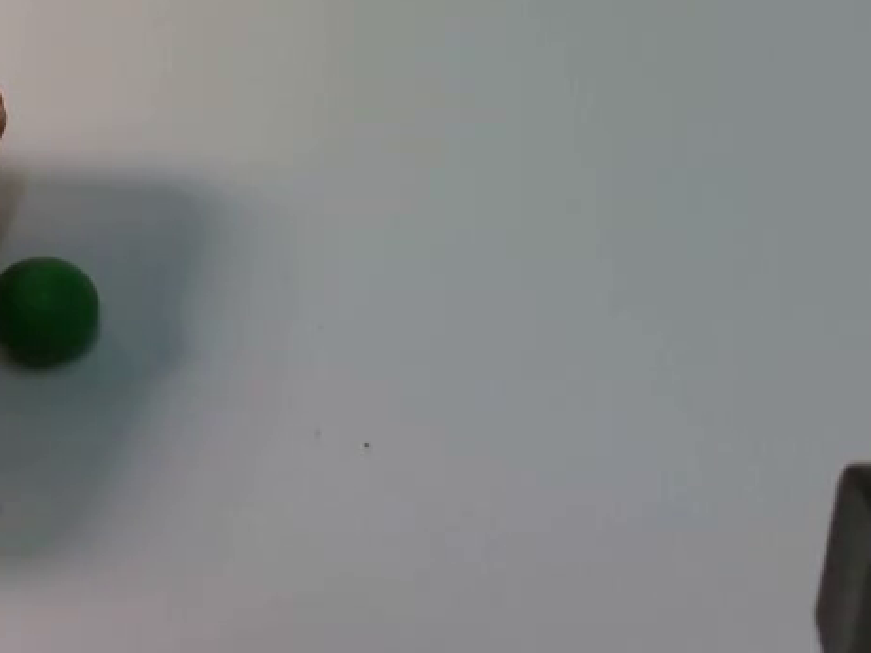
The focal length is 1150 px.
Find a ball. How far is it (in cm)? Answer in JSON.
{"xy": [42, 309], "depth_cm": 47.2}
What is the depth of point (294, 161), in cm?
57.7
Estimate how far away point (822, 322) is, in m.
0.495
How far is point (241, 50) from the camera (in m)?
0.642
